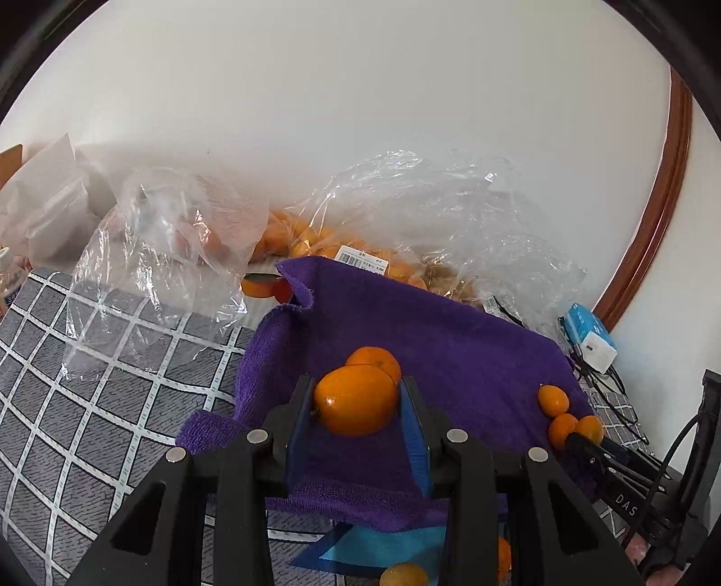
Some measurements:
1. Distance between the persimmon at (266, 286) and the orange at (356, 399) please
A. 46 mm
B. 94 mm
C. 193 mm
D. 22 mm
C
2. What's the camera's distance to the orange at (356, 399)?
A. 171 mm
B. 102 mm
B
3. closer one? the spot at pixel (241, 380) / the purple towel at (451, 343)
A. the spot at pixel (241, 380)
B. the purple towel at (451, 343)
A
